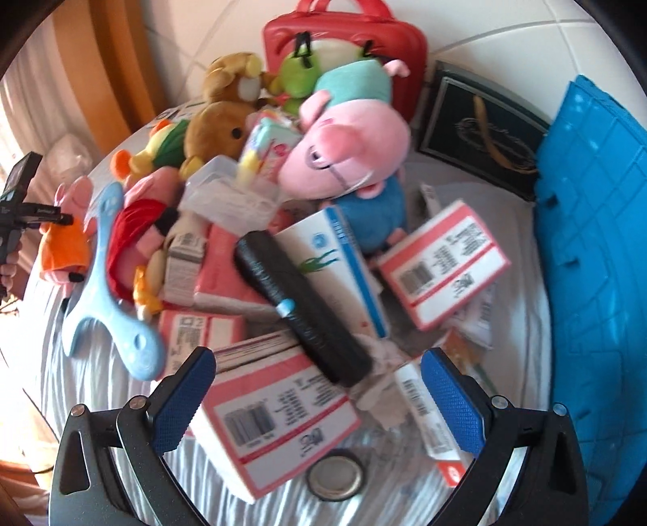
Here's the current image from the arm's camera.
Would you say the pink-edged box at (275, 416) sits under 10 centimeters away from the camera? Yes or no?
No.

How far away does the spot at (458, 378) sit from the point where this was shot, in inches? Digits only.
3.1

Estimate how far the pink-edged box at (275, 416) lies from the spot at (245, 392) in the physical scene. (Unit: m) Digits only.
0.025

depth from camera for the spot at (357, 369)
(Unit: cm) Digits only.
18.0

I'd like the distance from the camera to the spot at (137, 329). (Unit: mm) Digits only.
186

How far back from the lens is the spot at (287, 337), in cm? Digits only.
20.2

